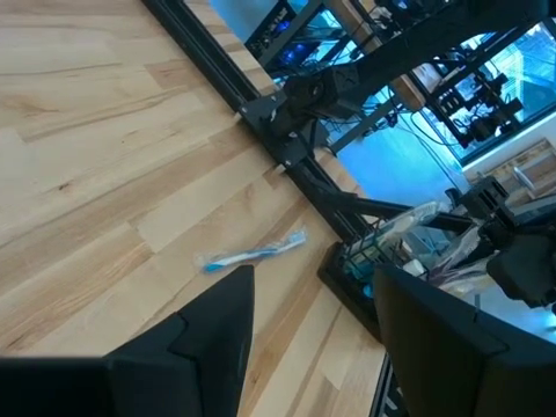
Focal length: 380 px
If the hand keeps moving straight where it points, how far until the fingertips are level with the toothbrush at x=297, y=239?
=> About 397 mm
